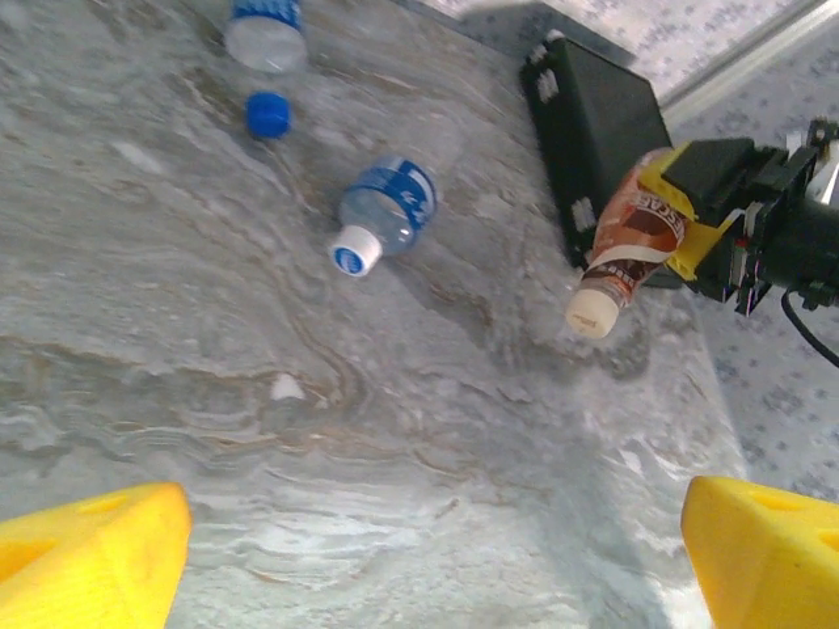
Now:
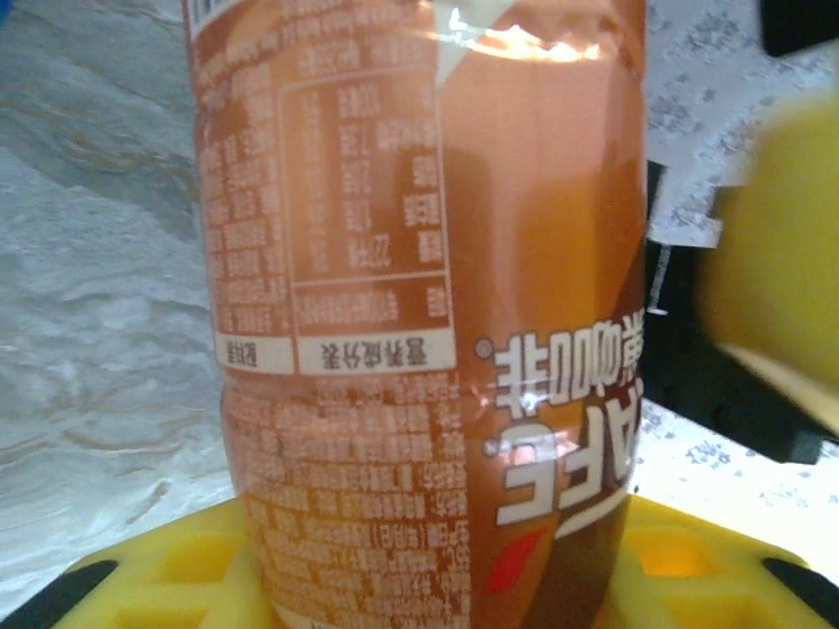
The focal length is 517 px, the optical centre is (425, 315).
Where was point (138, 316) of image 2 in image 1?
[453, 390]
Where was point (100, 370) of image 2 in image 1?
[432, 418]
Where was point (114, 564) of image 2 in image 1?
on the gripper
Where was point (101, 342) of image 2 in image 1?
[434, 402]
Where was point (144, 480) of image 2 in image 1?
[446, 493]
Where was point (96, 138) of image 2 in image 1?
[443, 283]
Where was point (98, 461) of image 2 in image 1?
[426, 473]
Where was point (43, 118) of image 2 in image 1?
[422, 272]
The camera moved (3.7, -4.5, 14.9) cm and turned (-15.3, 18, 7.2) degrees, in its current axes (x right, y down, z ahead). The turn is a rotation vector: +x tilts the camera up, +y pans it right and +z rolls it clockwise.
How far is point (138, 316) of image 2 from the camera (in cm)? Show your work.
Same point in image 1: (453, 390)
Lens distortion: small
Corrected for the turn = (453, 390) rotated by (15.3, -18, -7.2) degrees = (288, 257)
Disparity in x = 288 − 138 = 150 px
Pixels from centre = 288 − 425 = -137 px
Depth = (focal length × move right − pixels from centre × move ahead) / disparity = (517 × 3.7 − (-137) × 14.9) / 150 = (1912.9 − (-2041.3)) / 150 = 3954.2 / 150 = 26.4 cm
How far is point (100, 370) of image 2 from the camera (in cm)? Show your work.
Same point in image 1: (432, 418)
Lens distortion: small
Corrected for the turn = (432, 418) rotated by (15.3, -18, -7.2) degrees = (270, 288)
Disparity in x = 270 − 100 = 170 px
Pixels from centre = 270 − 425 = -155 px
Depth = (focal length × move right − pixels from centre × move ahead) / disparity = (517 × 3.7 − (-155) × 14.9) / 170 = (1912.9 − (-2309.5)) / 170 = 4222.4 / 170 = 24.8 cm
